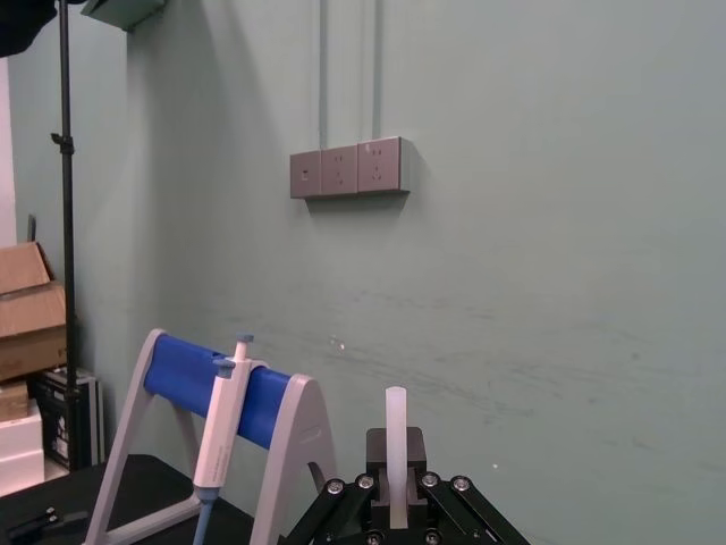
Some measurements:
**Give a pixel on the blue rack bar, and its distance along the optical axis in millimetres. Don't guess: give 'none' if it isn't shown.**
column 180, row 370, 526 millimetres

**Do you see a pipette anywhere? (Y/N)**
Y

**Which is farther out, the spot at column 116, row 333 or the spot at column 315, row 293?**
the spot at column 116, row 333

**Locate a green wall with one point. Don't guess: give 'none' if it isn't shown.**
column 545, row 284

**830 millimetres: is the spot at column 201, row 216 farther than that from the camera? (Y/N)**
Y

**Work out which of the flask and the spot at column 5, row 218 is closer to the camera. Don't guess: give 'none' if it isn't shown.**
none

